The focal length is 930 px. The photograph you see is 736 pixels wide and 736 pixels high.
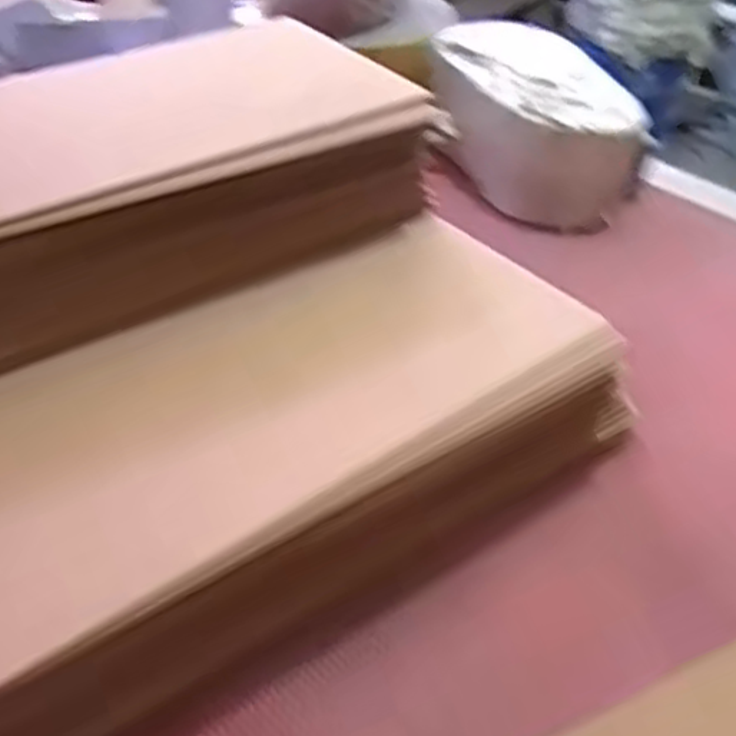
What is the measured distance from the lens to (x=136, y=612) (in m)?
0.470

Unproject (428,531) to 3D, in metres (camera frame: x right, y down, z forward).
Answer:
(0.038, 0.105, 0.618)

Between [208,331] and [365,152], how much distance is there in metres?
0.178

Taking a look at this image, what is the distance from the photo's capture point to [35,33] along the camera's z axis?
3.205 feet

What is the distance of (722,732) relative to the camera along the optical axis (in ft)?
1.480

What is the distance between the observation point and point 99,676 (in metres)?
0.470

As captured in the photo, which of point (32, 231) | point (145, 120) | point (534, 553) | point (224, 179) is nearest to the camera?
point (32, 231)

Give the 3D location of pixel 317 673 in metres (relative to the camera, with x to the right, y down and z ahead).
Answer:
(-0.032, 0.183, 0.575)

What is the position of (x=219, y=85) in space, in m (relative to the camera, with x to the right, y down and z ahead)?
(-0.128, -0.245, 0.779)

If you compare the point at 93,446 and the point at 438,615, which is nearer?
the point at 93,446

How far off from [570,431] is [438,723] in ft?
0.704

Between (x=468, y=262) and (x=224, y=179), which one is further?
(x=468, y=262)

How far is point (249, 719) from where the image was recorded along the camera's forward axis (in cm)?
54.9

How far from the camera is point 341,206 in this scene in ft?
2.300

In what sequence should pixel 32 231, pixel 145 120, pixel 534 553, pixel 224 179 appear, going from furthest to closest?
pixel 145 120
pixel 534 553
pixel 224 179
pixel 32 231

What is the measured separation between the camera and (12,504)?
54.4 centimetres

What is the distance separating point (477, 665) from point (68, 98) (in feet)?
1.738

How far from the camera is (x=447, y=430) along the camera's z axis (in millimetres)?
597

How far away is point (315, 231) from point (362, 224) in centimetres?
4.5

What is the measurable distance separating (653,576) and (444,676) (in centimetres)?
18.5

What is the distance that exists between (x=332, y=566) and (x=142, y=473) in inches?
4.99

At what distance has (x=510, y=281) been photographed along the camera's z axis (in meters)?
0.718

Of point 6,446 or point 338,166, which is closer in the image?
point 6,446
